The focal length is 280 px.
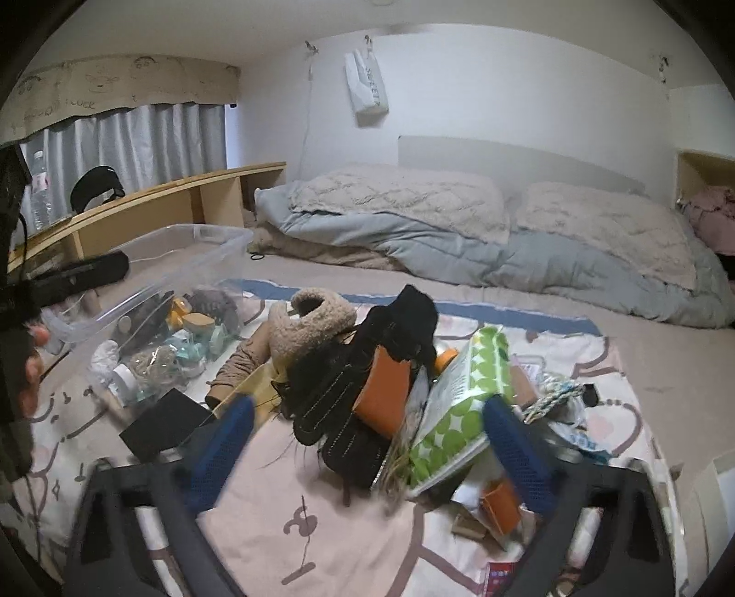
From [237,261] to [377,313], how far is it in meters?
0.280

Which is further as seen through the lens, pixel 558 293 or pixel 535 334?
pixel 558 293

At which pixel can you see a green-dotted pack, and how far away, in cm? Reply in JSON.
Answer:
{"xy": [460, 400], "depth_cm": 22.0}

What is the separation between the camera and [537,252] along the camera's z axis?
0.625 m

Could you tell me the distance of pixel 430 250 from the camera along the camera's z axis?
714 mm

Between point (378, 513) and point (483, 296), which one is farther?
point (483, 296)

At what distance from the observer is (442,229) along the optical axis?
0.713 m

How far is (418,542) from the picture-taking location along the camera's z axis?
0.633 feet

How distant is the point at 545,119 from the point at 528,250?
0.701 meters

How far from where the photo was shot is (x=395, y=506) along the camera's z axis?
22.9 centimetres

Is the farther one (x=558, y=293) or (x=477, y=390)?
(x=558, y=293)

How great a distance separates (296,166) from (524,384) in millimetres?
1306

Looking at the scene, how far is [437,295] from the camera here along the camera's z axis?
25.32 inches

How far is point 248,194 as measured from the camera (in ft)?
4.212

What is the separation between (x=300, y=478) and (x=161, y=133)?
4.298ft

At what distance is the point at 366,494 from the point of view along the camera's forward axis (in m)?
0.242

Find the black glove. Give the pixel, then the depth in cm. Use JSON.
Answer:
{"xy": [363, 391], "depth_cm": 25.7}

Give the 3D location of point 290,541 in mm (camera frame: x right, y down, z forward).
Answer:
(-73, 206, 191)

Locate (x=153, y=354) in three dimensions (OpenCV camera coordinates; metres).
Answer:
(-0.324, 0.057, 0.332)
